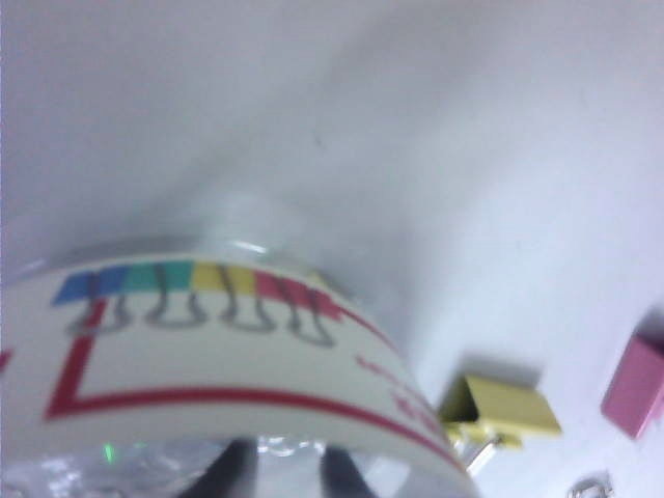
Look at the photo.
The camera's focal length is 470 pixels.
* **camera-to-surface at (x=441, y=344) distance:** 11.2 centimetres
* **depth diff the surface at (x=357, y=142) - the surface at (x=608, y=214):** -2.3 centimetres
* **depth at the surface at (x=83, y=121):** 7.2 centimetres
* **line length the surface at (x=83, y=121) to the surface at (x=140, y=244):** 2.2 centimetres
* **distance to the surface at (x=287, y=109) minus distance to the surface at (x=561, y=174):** -2.1 centimetres
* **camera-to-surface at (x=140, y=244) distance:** 8.2 centimetres
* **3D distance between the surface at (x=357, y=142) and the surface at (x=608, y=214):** 6.3 centimetres
